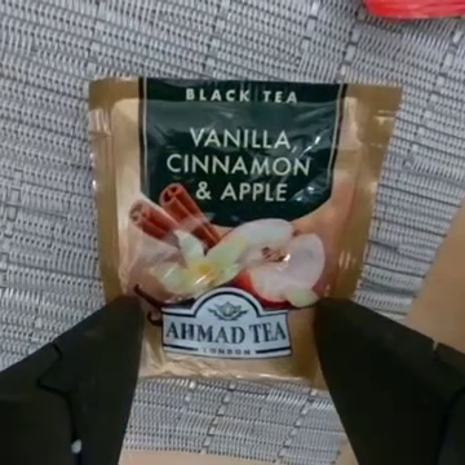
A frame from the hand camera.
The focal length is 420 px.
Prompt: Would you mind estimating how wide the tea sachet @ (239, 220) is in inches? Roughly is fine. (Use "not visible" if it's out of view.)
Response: approx. 2 inches

